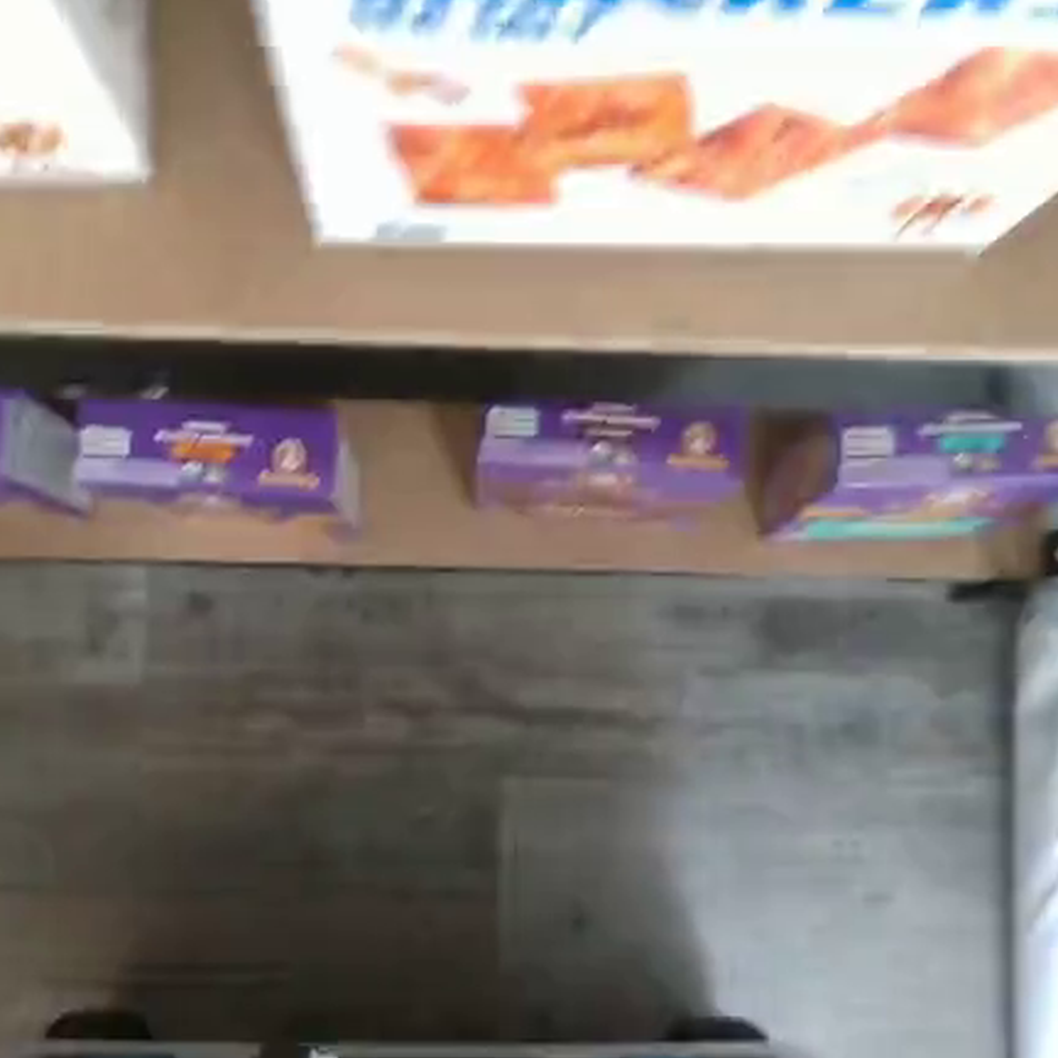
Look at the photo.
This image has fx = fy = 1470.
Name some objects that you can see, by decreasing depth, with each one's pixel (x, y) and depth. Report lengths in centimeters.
- purple snack box: [265, 461], 76.0 cm
- purple snack box: [620, 461], 75.5 cm

